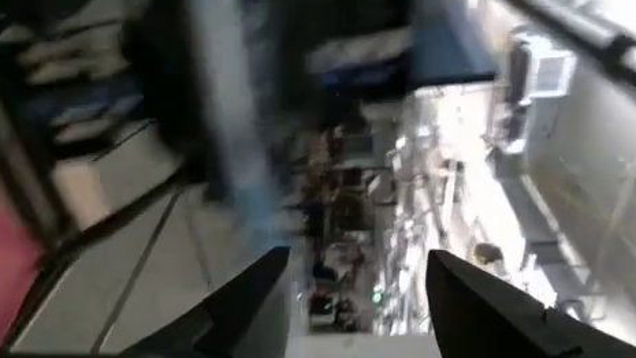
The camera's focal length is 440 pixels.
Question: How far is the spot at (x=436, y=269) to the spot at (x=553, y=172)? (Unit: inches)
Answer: 170.8

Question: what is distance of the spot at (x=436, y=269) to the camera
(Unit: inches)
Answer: 3.9

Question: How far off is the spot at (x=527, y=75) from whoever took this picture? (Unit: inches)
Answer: 143.3

